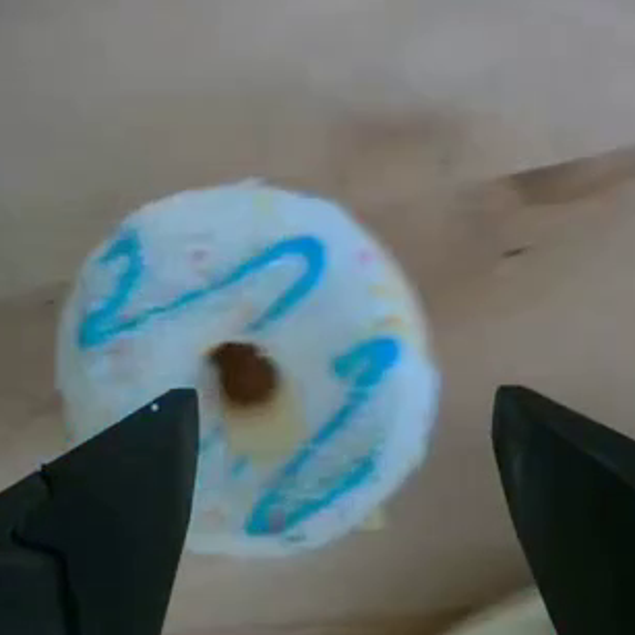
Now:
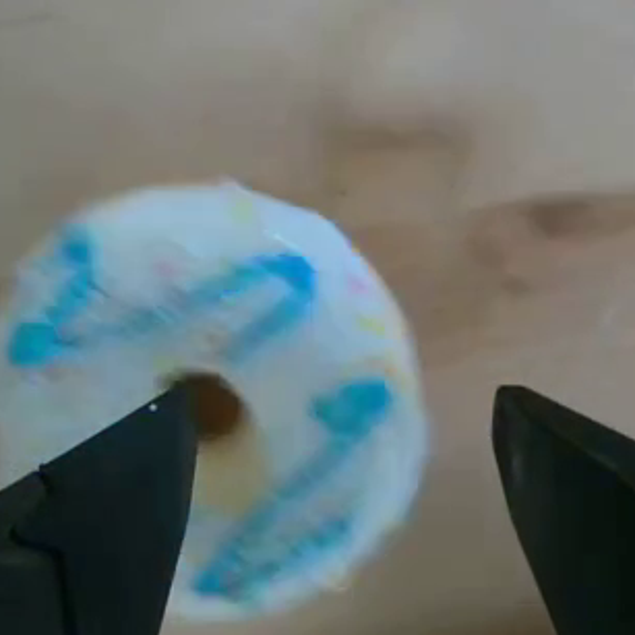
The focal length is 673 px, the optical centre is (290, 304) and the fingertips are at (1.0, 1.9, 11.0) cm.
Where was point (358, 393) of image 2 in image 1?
[372, 350]
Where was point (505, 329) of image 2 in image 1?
[503, 286]
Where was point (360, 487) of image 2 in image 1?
[382, 430]
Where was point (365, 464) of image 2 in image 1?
[384, 410]
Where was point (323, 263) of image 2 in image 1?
[335, 243]
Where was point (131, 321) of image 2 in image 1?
[175, 304]
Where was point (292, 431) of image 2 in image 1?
[317, 387]
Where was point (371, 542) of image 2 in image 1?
[396, 479]
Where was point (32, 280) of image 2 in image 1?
[91, 276]
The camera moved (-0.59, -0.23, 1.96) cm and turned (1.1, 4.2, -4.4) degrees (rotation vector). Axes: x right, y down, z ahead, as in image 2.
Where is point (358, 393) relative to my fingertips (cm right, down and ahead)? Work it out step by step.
Same point in image 1: (372, 350)
Lens distortion: small
Without the rotation = (372, 350) rotated by (-1.1, -4.2, 4.4) degrees = (318, 367)
Disparity in x = 318 − 358 = -40 px
Pixels from centre = 318 − 290 = 28 px
Depth = (focal length × move right − pixels from centre × move ahead) / disparity = (673 × (-0.59) − 28 × 1.96) / (-40) = (-397.07 − 54.88) / (-40) = -451.95 / (-40) = 11.3 cm
Right of the camera = (x − centre x) × depth / focal length = (358 − 290) × 11.3 / 673 = 1.1 cm
Down from the camera = (y − centre y) × depth / focal length = (393 − 304) × 11.3 / 673 = 1.5 cm
From the fingertips = (right, down, depth) − fingertips = (1.1, 1.5, 11.3) − (1.0, 1.9, 11.0) = (0.1, -0.4, 0.3) cm
Is that point where the fingertips would close? yes
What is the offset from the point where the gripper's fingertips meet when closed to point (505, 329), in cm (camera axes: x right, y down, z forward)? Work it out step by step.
Same point in image 1: (503, 286)
Lens distortion: small
Without the rotation = (503, 286) rotated by (-1.1, -4.2, 4.4) degrees = (450, 313)
Disparity in x = 450 − 505 = -55 px
Pixels from centre = 450 − 290 = 160 px
Depth = (focal length × move right − pixels from centre × move ahead) / disparity = (673 × (-0.59) − 160 × 1.96) / (-55) = (-397.07 − 313.6) / (-55) = -710.67 / (-55) = 12.9 cm
Right of the camera = (x − centre x) × depth / focal length = (505 − 290) × 12.9 / 673 = 4.1 cm
Down from the camera = (y − centre y) × depth / focal length = (329 − 304) × 12.9 / 673 = 0.5 cm
From the fingertips = (right, down, depth) − fingertips = (4.1, 0.5, 12.9) − (1.0, 1.9, 11.0) = (3.1, -1.4, 1.9) cm
Is that point where the fingertips would close? no
